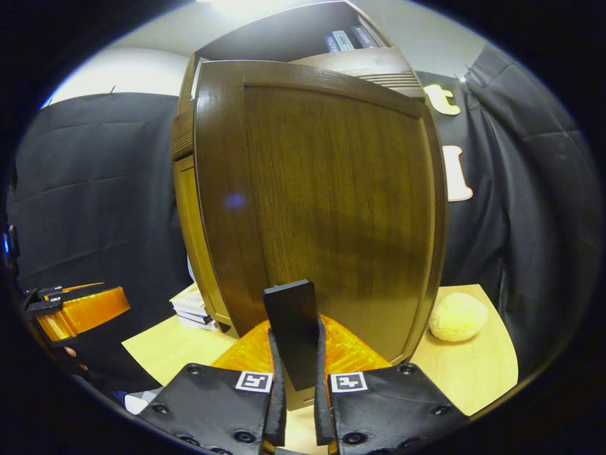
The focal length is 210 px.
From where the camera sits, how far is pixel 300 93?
0.128m

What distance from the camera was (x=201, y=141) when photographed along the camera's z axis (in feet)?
0.345

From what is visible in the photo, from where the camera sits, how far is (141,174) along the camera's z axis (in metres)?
0.850

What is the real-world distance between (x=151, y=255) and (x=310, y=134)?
1.182 meters

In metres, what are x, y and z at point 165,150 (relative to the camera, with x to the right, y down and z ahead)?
(-0.825, -0.534, 0.932)

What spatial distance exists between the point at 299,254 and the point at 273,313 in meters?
0.056

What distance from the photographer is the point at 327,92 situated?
0.455 feet

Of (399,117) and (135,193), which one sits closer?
(399,117)

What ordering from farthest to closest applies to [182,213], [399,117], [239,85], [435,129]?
[182,213] > [435,129] > [399,117] > [239,85]

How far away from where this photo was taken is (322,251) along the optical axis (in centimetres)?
16.0

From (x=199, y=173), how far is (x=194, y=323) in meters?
0.720

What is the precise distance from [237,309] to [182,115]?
1.738 ft

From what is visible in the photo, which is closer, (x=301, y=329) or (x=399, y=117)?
(x=301, y=329)

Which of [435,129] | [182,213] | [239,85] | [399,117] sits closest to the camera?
[239,85]

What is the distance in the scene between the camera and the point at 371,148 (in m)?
0.168

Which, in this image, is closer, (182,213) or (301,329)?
(301,329)

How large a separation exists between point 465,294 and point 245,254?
2.000 ft

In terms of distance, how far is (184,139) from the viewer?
1.251 ft

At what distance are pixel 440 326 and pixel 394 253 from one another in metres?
0.400

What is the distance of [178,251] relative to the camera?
102.5cm

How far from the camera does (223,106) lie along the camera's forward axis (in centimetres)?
10.5

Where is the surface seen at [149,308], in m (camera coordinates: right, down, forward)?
(-0.908, 0.531, 0.853)

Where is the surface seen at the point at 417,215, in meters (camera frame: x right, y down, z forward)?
(0.136, -0.017, 0.214)
